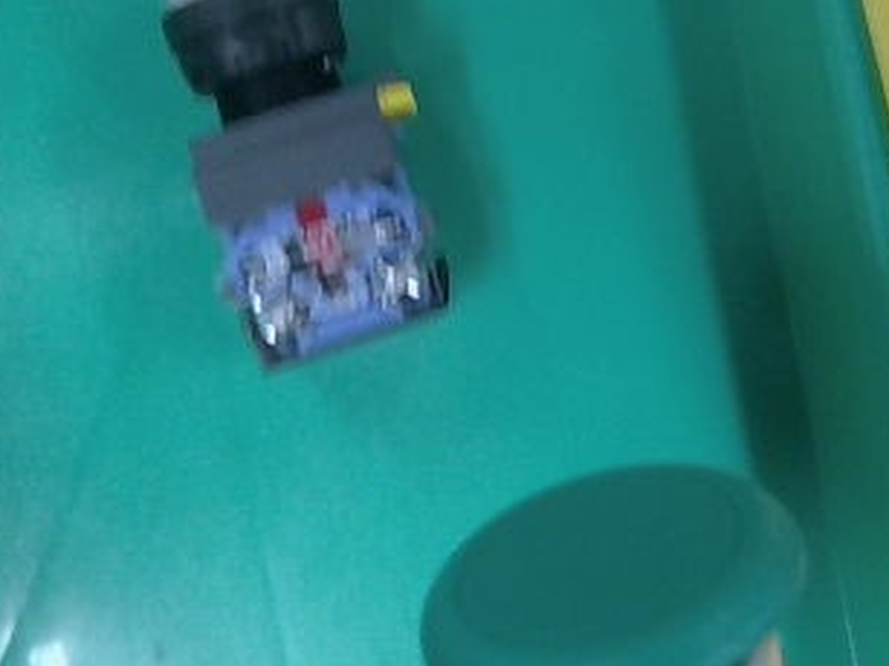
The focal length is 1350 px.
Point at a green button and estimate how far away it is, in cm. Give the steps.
Position in the image: (609, 597)
Opposite edges: (426, 659), (797, 535)
Span in pixels = sqrt((797 - 426)**2 + (659 - 535)**2) = 391 px
True span ~ 4.1 cm
Distance = focal length * true span / span in pixels = 1350 * 4.1 / 391 = 14.2 cm
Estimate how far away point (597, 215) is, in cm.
25.3
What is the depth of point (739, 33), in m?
0.25
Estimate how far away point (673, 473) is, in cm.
15.7
